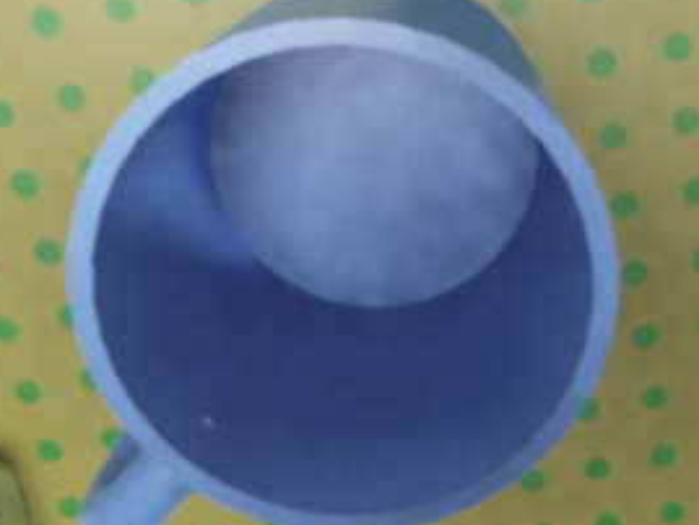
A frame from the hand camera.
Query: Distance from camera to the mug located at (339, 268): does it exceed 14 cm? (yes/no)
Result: Yes
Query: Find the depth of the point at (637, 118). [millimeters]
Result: 216 mm
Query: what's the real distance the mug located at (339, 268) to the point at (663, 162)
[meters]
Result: 0.069 m
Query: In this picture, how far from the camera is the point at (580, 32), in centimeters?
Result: 21.1 cm
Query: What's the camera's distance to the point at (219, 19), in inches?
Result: 8.5 in
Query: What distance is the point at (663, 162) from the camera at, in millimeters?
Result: 218 mm
